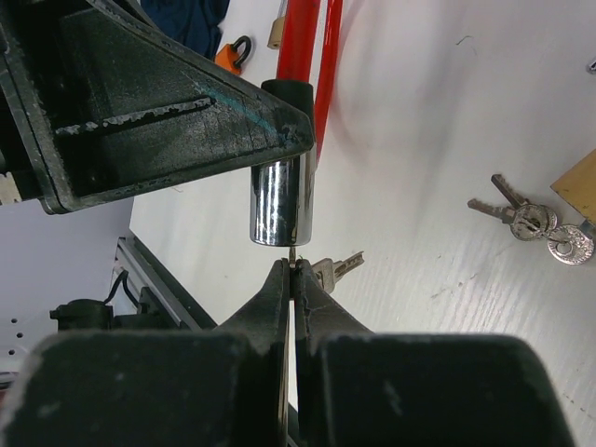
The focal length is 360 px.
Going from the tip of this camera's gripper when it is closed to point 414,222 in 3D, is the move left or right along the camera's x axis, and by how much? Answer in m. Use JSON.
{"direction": "right", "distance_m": 0.080}

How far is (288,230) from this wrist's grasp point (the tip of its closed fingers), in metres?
0.02

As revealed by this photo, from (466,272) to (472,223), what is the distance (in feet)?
0.10

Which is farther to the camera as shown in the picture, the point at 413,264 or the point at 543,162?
the point at 413,264

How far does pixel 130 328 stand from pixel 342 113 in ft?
1.31

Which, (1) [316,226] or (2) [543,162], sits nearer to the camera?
(2) [543,162]

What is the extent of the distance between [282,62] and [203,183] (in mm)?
373

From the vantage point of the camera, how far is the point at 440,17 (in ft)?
0.78

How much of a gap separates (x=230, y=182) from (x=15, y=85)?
32.8 cm

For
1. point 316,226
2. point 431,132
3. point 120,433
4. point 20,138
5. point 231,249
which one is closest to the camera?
point 120,433

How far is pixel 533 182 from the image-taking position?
190 millimetres

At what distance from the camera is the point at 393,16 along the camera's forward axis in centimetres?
26.8

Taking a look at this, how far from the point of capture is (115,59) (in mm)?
114

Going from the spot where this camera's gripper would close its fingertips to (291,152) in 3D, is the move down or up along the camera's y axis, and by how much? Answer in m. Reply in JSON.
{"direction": "up", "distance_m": 0.041}

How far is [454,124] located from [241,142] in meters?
0.16

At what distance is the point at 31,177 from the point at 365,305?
0.22m

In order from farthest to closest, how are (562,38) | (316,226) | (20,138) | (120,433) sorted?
(316,226) > (562,38) > (20,138) > (120,433)

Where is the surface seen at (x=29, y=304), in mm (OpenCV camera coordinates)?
(-528, 156, 707)

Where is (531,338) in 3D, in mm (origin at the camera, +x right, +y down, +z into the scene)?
(120, 59, 185)

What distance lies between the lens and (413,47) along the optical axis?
25.3 cm

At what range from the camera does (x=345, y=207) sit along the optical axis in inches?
11.40

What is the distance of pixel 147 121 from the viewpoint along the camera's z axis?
117mm

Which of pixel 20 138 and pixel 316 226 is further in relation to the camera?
pixel 316 226

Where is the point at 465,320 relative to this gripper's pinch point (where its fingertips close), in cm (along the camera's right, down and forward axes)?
(10.0, 3.9, 6.2)

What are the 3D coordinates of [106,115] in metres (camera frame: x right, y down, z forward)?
(-0.061, -0.035, 0.115)

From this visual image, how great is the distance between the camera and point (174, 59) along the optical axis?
11.5cm

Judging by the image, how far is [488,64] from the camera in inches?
8.36
